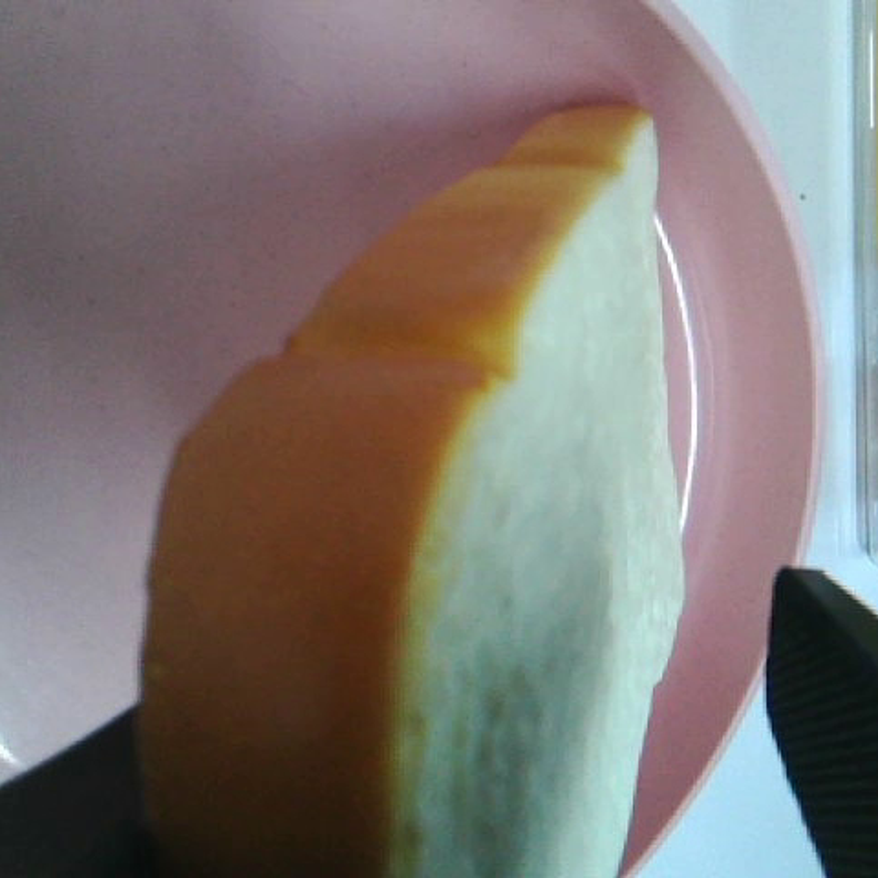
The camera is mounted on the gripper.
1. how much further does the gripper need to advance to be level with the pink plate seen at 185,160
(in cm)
Roughly 4cm.
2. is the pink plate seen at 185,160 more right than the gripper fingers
no
